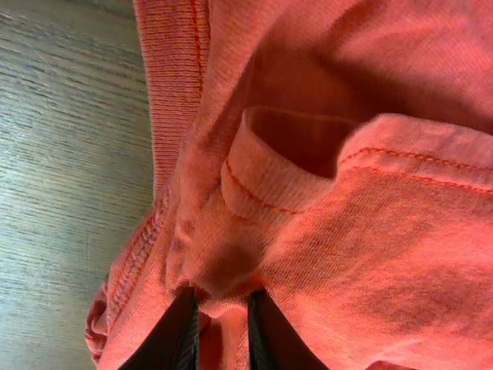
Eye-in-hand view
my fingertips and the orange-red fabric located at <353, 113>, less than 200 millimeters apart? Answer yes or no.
yes

